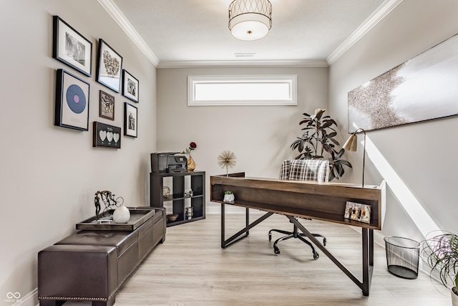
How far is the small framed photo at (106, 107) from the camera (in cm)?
264.6
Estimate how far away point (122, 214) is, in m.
2.162
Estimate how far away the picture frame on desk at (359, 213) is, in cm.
187.0
